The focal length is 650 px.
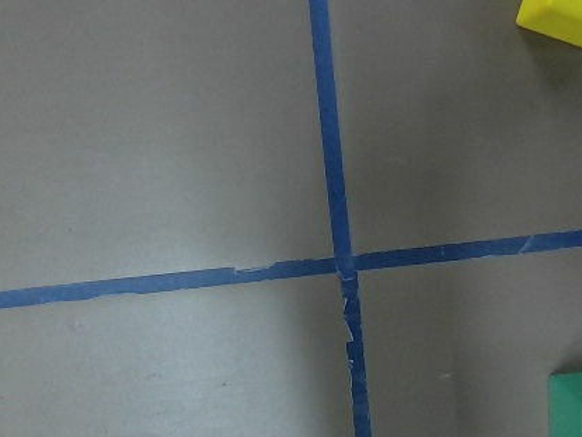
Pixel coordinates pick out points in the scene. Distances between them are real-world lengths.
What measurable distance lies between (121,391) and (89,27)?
0.203m

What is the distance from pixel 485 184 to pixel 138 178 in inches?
7.56

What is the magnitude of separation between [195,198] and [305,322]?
0.308 feet

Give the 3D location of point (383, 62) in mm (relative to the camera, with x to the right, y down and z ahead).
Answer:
(50, -83, 352)

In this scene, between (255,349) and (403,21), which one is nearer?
(403,21)

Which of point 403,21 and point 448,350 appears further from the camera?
point 448,350

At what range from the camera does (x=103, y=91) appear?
0.356m

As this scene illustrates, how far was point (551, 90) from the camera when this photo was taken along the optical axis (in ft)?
1.158

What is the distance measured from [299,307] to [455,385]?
0.340ft

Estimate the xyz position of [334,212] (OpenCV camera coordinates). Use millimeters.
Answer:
(24, -3, 363)

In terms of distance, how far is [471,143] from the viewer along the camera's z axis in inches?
14.06

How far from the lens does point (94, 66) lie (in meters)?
0.355

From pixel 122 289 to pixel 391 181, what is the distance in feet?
0.535

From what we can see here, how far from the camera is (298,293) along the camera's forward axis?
369 mm

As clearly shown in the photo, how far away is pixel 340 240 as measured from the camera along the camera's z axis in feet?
1.198

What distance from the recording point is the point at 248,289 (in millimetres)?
369

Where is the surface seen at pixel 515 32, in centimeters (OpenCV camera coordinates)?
(12.0, -9.9, 34.9)

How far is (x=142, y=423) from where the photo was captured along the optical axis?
1.249 ft

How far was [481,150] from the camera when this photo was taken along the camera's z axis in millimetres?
358

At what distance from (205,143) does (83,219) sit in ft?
0.263
